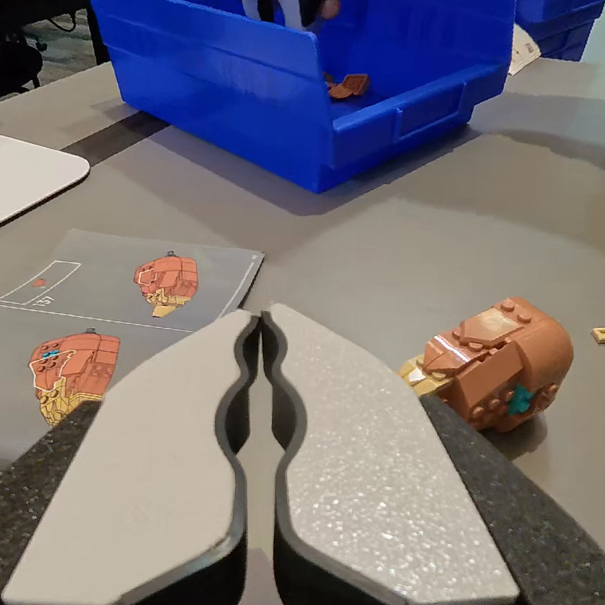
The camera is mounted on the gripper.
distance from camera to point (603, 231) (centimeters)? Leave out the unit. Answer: 35.3
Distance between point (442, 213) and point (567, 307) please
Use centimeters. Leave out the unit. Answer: 10.8
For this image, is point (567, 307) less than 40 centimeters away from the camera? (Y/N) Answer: Y.
